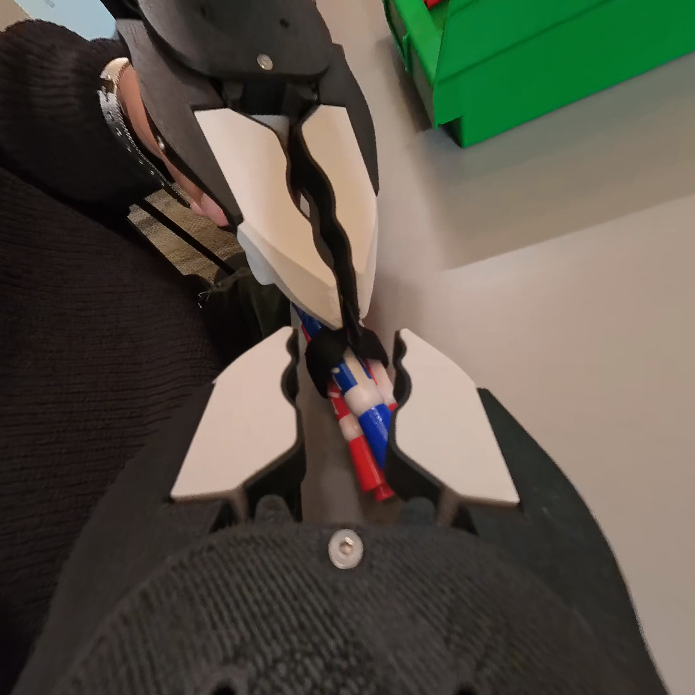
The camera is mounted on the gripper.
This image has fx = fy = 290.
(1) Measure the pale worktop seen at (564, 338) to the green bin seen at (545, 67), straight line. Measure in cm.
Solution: Just about 14.9 cm.
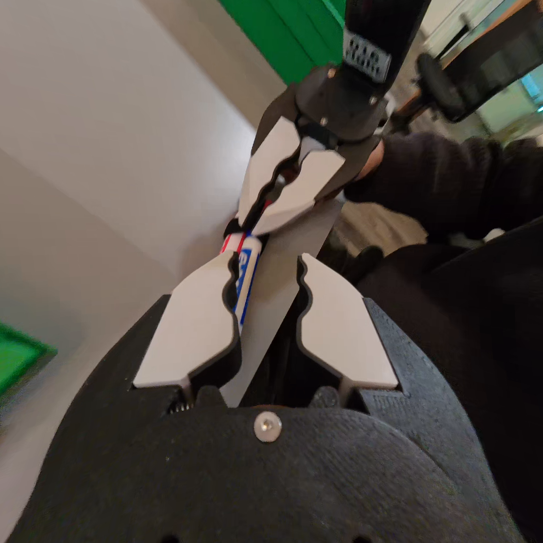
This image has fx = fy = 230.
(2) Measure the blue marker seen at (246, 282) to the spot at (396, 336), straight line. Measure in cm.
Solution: Just about 12.1 cm.
